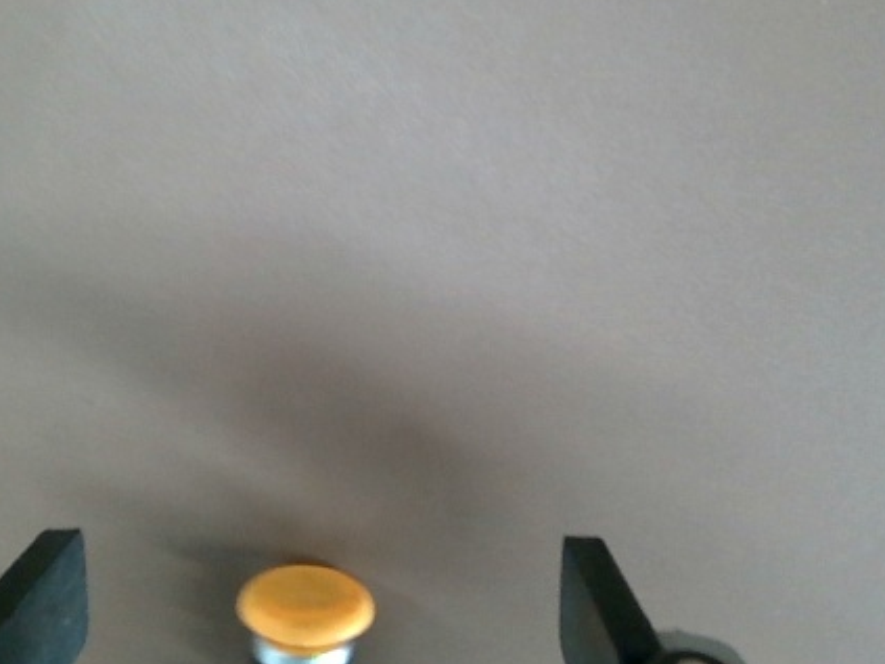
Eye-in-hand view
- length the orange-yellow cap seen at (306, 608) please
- Approximately 4.0 centimetres.
